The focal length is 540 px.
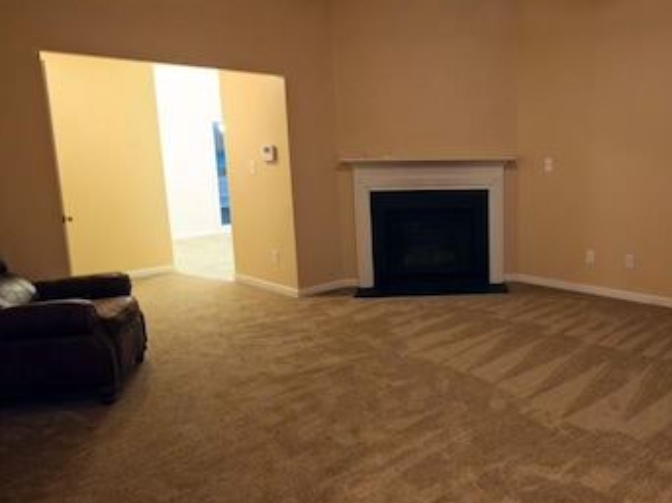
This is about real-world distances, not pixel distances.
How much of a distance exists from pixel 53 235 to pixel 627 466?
12.7 ft

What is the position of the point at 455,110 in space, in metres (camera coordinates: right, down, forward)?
(1.22, -1.41, 5.25)

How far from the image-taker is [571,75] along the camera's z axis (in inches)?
188

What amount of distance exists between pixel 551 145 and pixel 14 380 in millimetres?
4531

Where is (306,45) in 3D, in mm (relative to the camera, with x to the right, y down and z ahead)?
(-219, -1921, 5169)

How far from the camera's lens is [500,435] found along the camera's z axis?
2.64 meters

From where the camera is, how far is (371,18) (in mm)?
5197

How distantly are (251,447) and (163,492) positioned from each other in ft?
1.44

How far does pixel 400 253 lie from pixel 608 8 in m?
3.01

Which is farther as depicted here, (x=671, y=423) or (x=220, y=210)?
(x=220, y=210)

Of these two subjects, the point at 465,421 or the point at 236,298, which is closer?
the point at 465,421

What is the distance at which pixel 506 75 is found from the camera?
515 centimetres

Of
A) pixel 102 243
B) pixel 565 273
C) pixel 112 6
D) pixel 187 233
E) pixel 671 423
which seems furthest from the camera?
pixel 187 233

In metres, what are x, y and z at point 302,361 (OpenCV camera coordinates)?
(-0.19, 0.76, 3.85)

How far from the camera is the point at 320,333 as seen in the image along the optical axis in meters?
4.38

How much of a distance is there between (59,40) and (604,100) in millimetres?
4272

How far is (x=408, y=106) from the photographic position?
5.28 m

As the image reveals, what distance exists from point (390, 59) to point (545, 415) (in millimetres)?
3742

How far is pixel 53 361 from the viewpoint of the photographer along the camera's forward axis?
133 inches

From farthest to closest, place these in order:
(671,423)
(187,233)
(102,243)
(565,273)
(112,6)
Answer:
(187,233)
(102,243)
(565,273)
(112,6)
(671,423)

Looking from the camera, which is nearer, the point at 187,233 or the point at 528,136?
the point at 528,136

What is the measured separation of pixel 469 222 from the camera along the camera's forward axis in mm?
5337

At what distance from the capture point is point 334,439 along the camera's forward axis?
279cm
